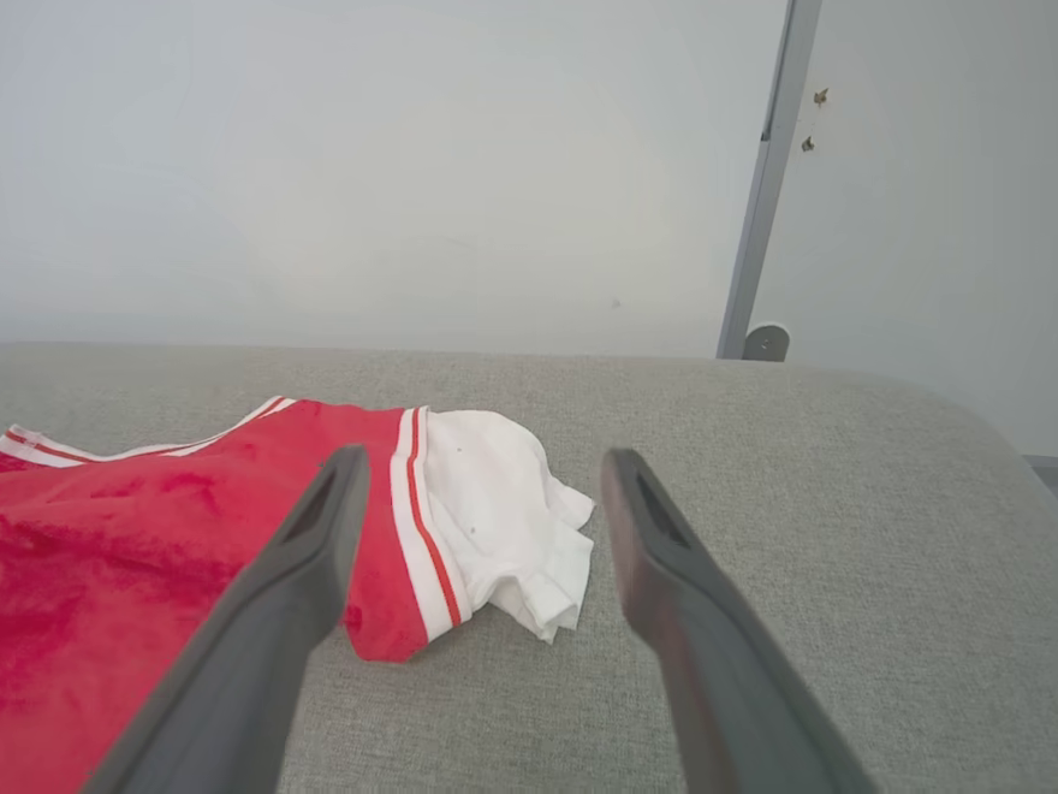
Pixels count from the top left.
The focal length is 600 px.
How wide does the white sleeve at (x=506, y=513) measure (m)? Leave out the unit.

0.067

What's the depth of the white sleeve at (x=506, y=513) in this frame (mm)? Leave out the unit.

267

